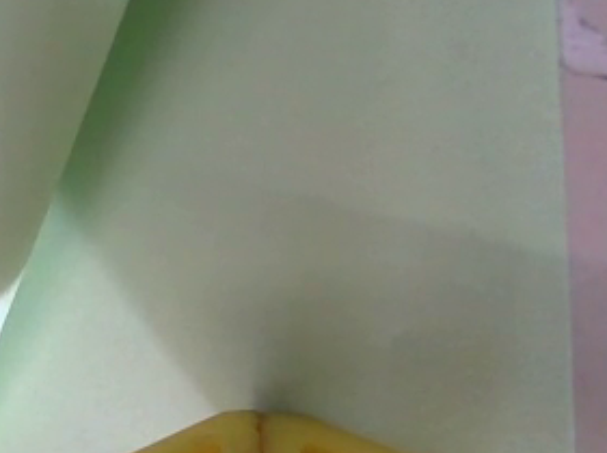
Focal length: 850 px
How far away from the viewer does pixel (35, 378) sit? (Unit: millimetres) about 114 millimeters
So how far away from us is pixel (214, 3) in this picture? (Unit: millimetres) about 72 millimeters
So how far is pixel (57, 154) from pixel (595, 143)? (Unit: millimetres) about 54 millimeters
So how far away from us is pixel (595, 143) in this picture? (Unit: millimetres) about 62 millimeters
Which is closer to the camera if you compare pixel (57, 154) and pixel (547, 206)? pixel (547, 206)
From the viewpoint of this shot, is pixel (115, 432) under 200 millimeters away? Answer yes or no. yes
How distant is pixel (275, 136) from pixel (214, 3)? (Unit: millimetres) about 13 millimeters
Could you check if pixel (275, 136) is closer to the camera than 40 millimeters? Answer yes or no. no
